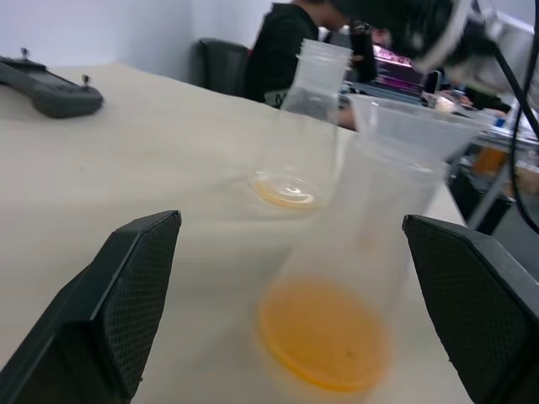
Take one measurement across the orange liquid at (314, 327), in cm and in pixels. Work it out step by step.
Actual size ≈ 8.2 cm
Edge pixels: (266, 295), (384, 374)
Apparent size = sqrt((384 - 266)^2 + (374 - 295)^2) = 142 px
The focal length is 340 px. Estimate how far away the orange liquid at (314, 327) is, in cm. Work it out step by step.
Distance from the camera = focal length * actual size / apparent size = 340 * 8.2 / 142 = 19.6 cm
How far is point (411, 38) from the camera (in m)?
0.25
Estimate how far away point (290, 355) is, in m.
0.18
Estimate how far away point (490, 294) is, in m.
0.06
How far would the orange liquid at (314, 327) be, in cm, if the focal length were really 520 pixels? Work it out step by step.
Distance from the camera = focal length * actual size / apparent size = 520 * 8.2 / 142 = 30.0 cm
